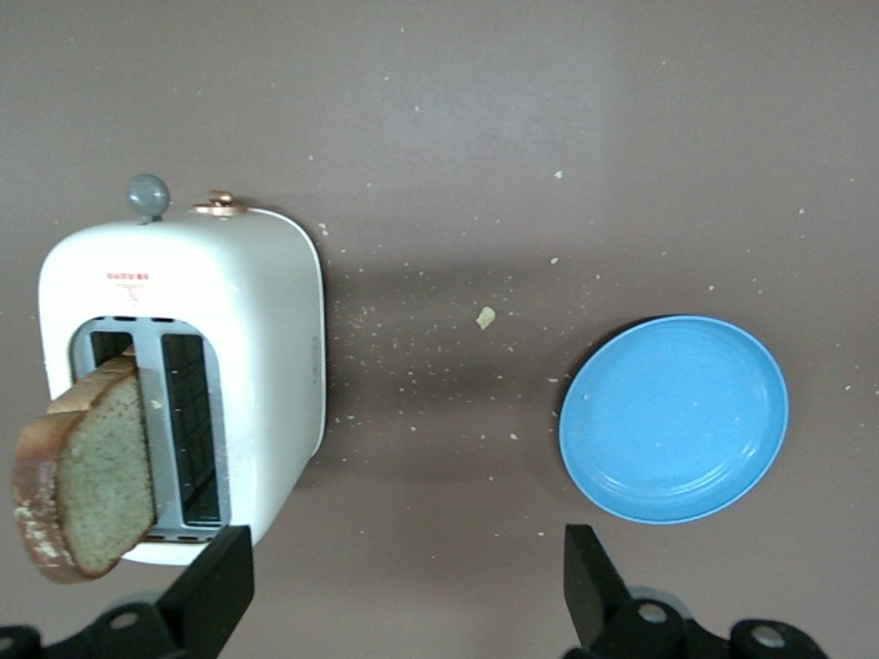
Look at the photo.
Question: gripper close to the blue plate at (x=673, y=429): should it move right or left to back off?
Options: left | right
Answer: left

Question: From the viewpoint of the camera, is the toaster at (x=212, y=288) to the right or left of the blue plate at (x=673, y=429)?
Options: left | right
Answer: left

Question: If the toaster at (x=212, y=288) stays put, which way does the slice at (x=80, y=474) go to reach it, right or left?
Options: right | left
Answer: right

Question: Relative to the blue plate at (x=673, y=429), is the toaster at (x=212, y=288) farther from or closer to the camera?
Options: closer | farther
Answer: closer

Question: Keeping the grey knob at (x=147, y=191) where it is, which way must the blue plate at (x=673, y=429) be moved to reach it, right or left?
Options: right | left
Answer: left

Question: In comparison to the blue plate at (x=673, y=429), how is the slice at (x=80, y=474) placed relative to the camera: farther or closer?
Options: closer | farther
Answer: closer

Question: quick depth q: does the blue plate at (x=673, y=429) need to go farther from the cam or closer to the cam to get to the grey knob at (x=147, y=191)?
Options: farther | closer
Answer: closer

